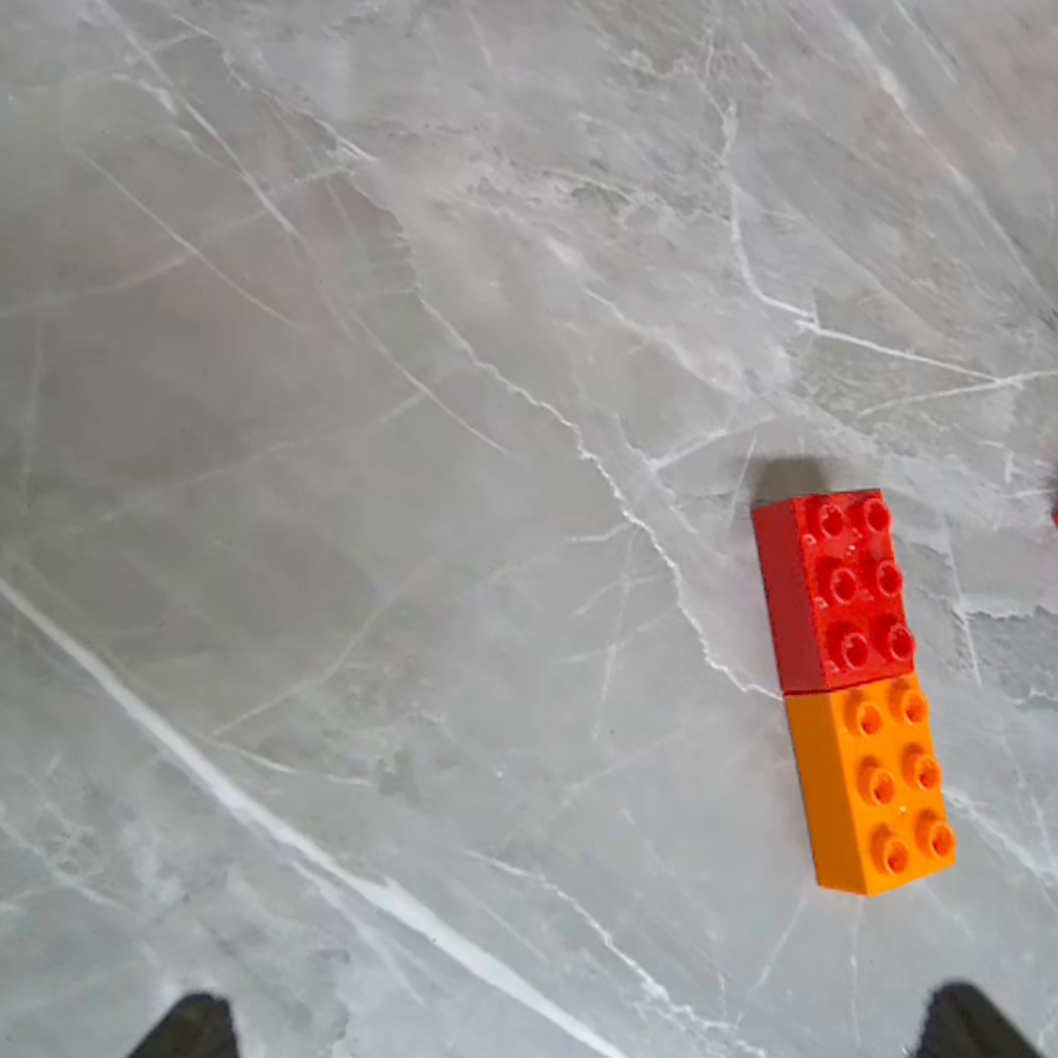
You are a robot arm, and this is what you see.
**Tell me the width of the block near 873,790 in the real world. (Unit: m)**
About 0.038 m, judging by the image.

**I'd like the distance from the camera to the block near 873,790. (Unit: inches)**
I'd estimate 10.0 in.

